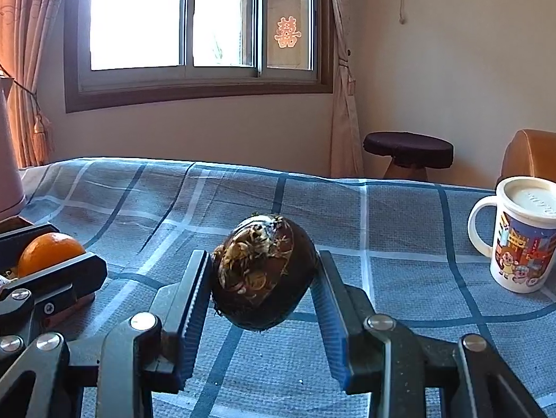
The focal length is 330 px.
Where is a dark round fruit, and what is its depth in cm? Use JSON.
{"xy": [265, 265], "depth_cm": 10.2}
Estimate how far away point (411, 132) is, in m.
2.278
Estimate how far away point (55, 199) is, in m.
0.433
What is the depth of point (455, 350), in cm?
6.3
